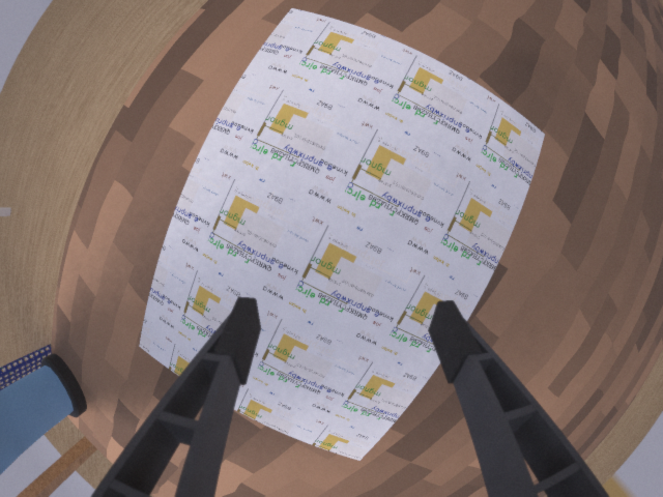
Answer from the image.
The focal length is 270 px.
Query: How far away from the viewer does the surface at column 616, row 226 sit (cm)? Round it. Answer in JSON.
Result: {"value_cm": 14}
Query: How far away from the viewer does the surface at column 541, row 32 sit (cm)? Round it. Answer in JSON.
Result: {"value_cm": 13}
Query: How far away from the viewer does the surface at column 384, row 464 sit (cm)? Round it. Answer in JSON.
Result: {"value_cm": 17}
